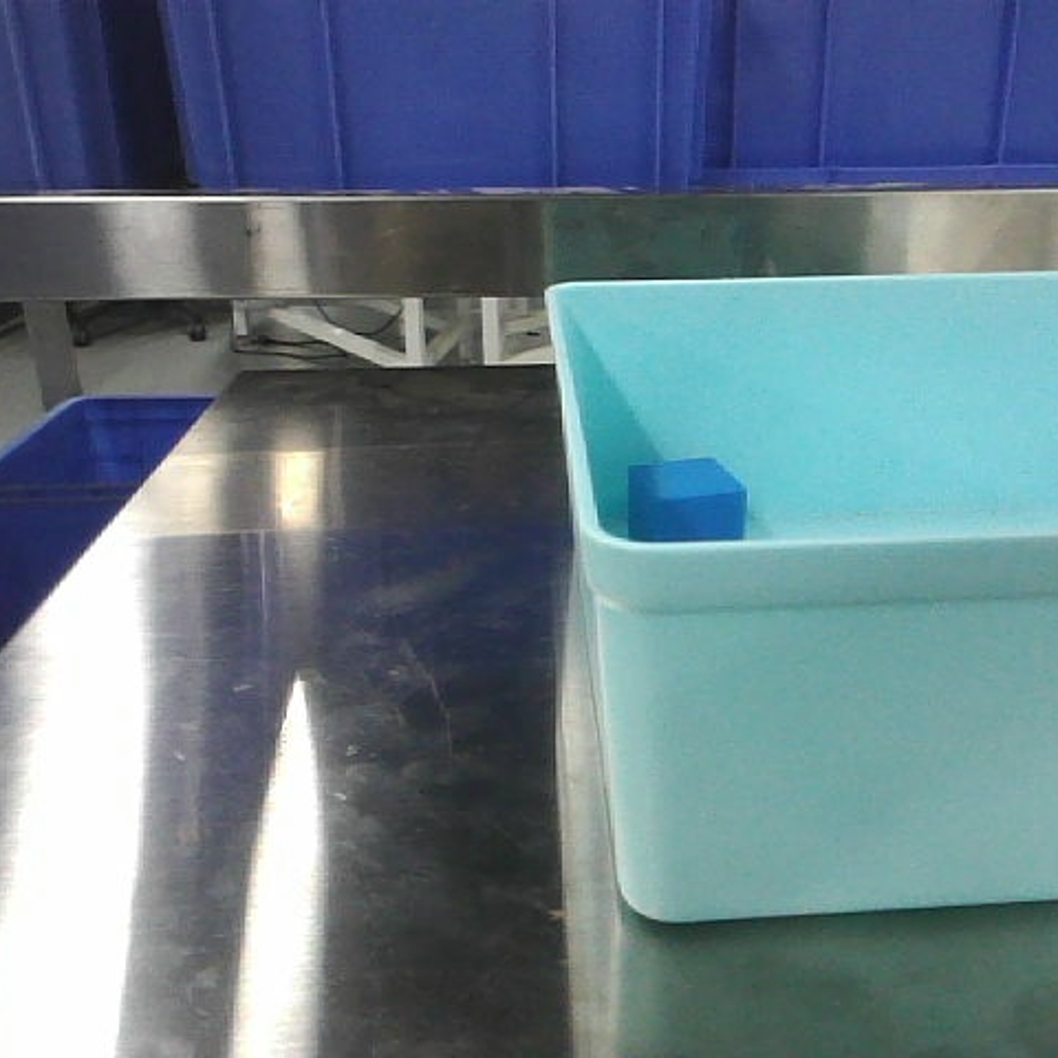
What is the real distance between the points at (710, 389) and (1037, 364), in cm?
13.5
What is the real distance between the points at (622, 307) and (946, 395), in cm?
13.7
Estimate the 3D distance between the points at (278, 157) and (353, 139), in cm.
5.0
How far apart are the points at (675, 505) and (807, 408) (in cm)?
8.6
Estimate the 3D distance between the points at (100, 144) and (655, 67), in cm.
35.3
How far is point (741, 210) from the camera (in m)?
0.641
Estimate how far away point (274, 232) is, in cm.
63.0
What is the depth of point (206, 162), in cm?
69.5
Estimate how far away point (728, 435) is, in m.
0.442
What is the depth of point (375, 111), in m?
0.689
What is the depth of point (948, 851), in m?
0.246
